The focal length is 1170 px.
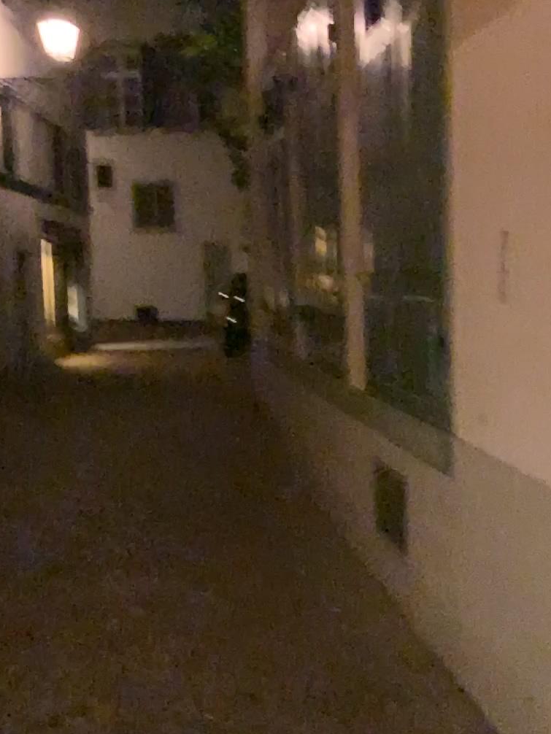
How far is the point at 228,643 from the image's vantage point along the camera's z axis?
4.51m

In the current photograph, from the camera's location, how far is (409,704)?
3871 millimetres

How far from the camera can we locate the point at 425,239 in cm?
432

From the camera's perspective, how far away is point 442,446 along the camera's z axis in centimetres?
438

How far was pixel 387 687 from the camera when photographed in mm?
4021

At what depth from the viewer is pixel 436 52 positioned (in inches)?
158

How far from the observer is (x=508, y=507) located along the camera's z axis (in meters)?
3.35
